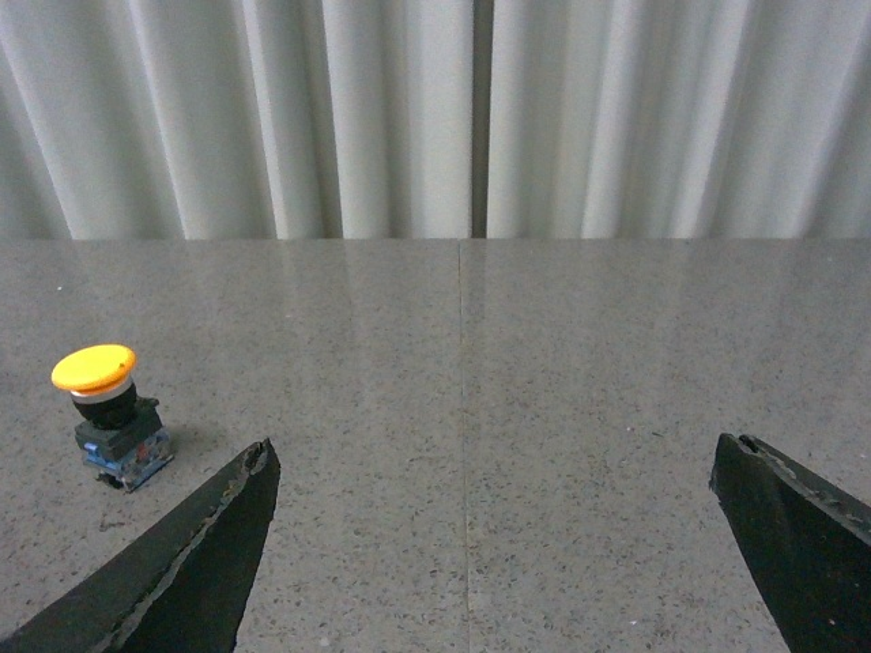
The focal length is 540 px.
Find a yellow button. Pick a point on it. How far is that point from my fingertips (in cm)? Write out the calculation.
Where the fingertips would meet: at (478, 454), depth ~ 10.0 cm
Yellow button: at (91, 370), depth ~ 27.1 cm
Ahead = object depth - fingertip depth = 27.1 - 10.0 = 17.1 cm
Right of the fingertips ~ -18.1 cm
Down from the fingertips ~ -0.3 cm
Distance = sqrt(ahead**2 + right**2 + down**2) = sqrt(17.1**2 + (-18.1)**2 + (-0.3)**2) = 24.9 cm
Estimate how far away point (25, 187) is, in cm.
65.5
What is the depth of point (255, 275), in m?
0.558
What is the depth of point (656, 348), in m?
0.439
